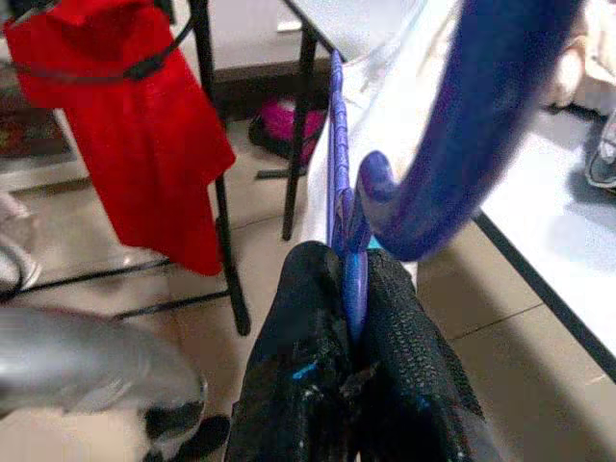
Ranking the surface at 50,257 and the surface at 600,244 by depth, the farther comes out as the surface at 50,257.
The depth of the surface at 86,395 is 16 inches.
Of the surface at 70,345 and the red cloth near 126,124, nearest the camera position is the surface at 70,345.
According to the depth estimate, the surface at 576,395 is 34 inches from the camera.
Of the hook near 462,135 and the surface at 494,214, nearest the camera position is the hook near 462,135.
